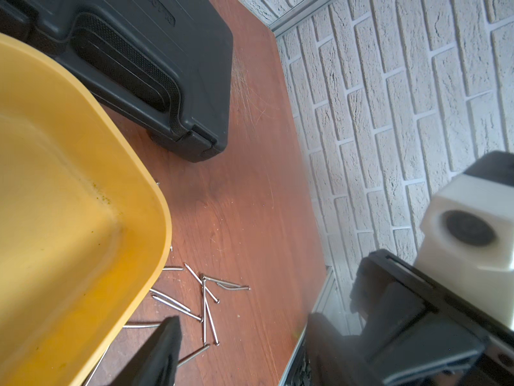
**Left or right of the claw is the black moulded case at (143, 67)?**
left

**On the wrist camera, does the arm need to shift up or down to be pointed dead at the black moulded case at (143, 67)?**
up

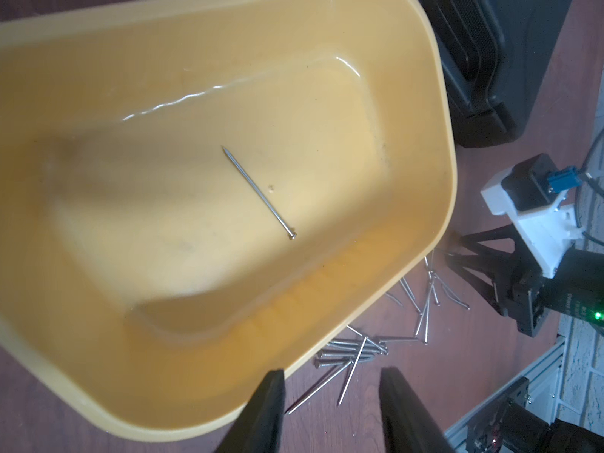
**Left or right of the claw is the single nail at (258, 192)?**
left

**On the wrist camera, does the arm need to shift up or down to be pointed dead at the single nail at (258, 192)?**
up

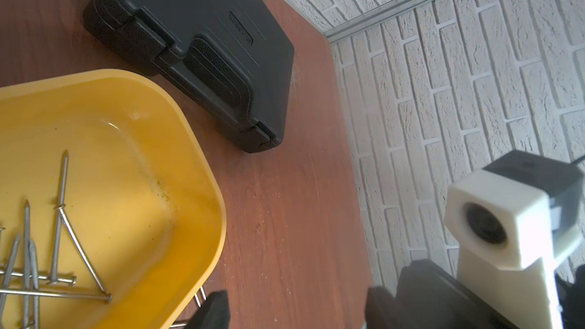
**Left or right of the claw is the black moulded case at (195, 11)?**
left

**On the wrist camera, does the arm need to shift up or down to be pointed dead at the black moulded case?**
up

